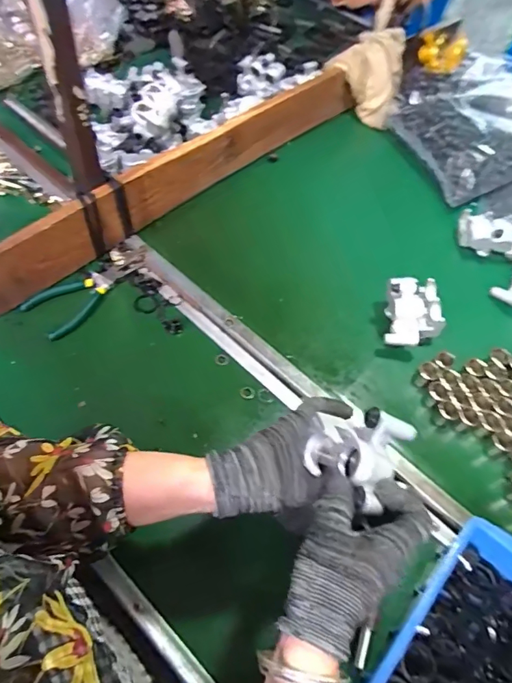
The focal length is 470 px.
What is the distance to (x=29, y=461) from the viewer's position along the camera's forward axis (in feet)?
1.24

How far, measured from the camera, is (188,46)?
1.01 m

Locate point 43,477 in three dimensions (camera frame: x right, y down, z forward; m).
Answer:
(-0.164, 0.105, 0.363)

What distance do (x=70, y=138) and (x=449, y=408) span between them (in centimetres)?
74.9

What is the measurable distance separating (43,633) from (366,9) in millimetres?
1371

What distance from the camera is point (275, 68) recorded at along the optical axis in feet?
2.95

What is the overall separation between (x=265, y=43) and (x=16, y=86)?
0.53 metres

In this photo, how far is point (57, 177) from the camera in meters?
0.74

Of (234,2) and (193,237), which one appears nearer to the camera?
(193,237)

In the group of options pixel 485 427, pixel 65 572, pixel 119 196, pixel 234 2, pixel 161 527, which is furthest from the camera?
pixel 234 2

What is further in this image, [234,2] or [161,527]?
[234,2]

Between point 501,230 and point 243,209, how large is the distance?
0.39m

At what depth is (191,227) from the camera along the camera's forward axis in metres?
0.74

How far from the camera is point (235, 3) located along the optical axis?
1016 mm

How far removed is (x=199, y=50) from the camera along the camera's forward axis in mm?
1014

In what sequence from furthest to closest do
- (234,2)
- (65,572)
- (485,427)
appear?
(234,2), (485,427), (65,572)

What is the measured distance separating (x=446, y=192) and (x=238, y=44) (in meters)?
0.59

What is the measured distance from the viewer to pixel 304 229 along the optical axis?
781 mm

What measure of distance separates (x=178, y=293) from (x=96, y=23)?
0.64 meters

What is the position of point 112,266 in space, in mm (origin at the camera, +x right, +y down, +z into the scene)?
(-199, -104, 653)

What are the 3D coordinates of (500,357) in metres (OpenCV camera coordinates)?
(0.312, 0.020, 0.599)

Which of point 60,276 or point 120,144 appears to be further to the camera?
point 120,144

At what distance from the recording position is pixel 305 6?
3.934 feet
